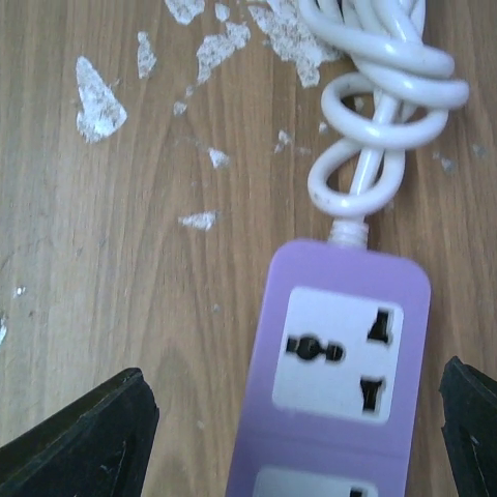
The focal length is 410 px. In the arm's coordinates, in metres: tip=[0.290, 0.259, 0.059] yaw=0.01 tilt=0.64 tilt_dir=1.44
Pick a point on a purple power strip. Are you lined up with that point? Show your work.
Purple power strip: pixel (342, 357)
Spot straight below the gripper: (292, 379)
Error right in the picture: about 0.014 m
Error up in the picture: about 0.006 m
Picture right, in the arm's axes = (cos(yaw), sin(yaw)) = (cos(0.01), sin(0.01)) = (1.000, 0.010)
Picture up, in the arm's axes = (-sin(yaw), cos(yaw)) = (-0.010, 1.000)
Move = error right * picture right + error up * picture up = 0.014 * (1.000, 0.010) + 0.006 * (-0.010, 1.000) = (0.014, 0.006) m
Target = tip + move = (0.290, 0.259) + (0.014, 0.006) = (0.304, 0.265) m
Distance to move = sqrt(0.014^2 + 0.006^2) = 0.015 m
Lined up (within 0.02 m)? 0.015 < 0.02, so yes
